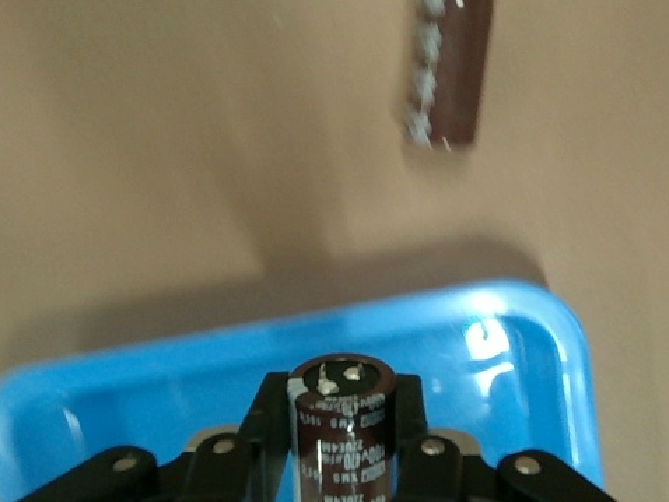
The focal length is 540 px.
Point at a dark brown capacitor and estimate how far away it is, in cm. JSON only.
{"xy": [456, 4], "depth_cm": 19.5}
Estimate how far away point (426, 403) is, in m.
0.259
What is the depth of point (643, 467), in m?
0.270
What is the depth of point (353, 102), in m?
0.230
